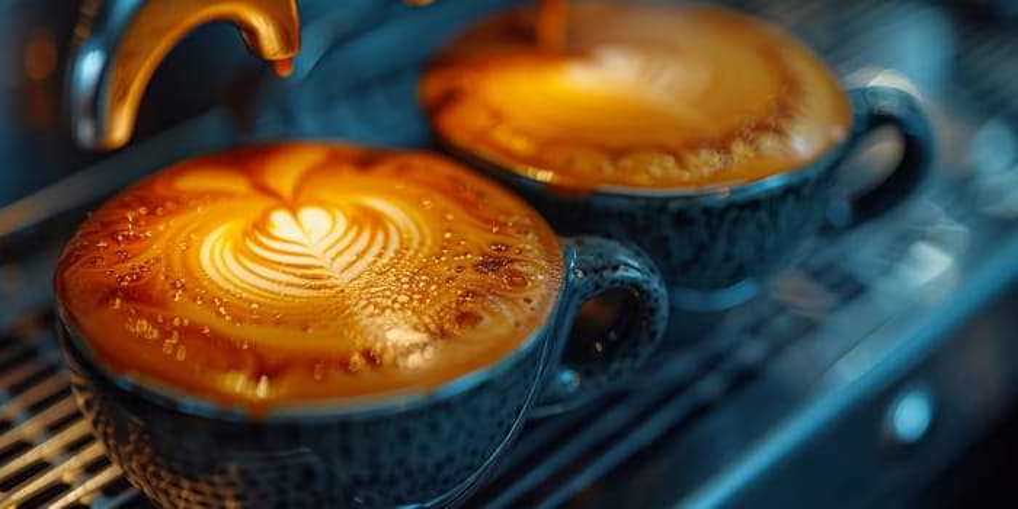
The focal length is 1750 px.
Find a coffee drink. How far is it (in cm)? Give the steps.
Pixel: (309, 275)
Endpoints: (55, 284), (562, 266)
Span in the image = √((562 − 55)² + (284 − 266)²) = 507 px
Actual span ≈ 9.0 cm
Distance from the camera = focal length × actual span ÷ span in the image = 1750 × 9.0 ÷ 507 = 31.1 cm
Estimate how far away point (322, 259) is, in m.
0.316
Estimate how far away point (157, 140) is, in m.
0.411
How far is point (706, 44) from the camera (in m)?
0.406
